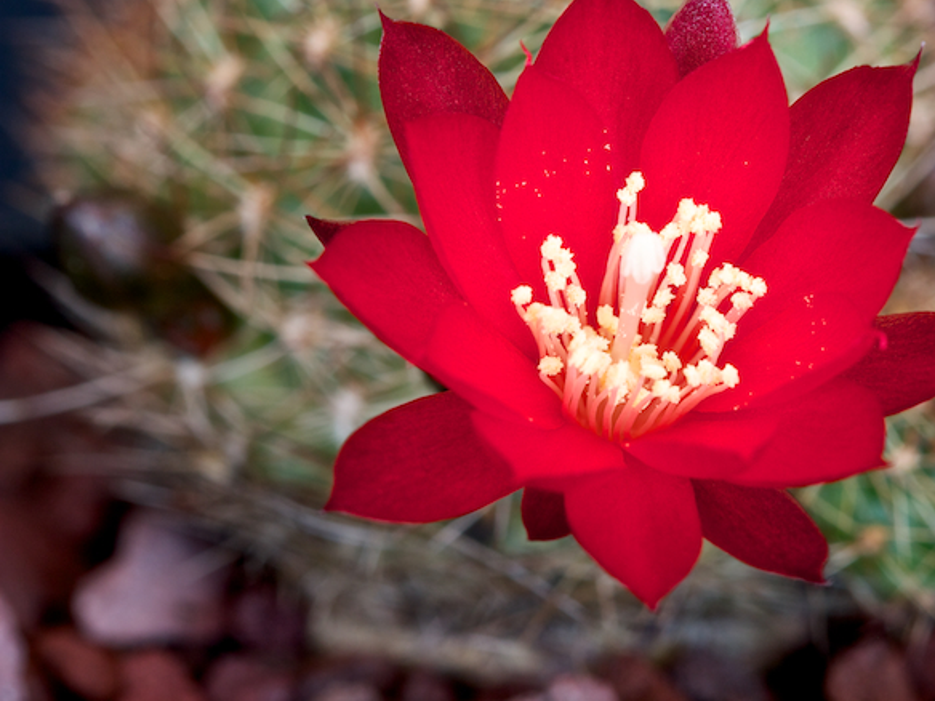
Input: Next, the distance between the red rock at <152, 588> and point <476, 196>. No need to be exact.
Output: About 2 inches.
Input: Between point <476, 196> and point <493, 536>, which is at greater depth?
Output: Point <493, 536> is the more distant one.
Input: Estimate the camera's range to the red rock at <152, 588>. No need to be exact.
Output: The depth is 4 inches.
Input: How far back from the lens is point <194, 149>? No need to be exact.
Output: That's 4 inches.
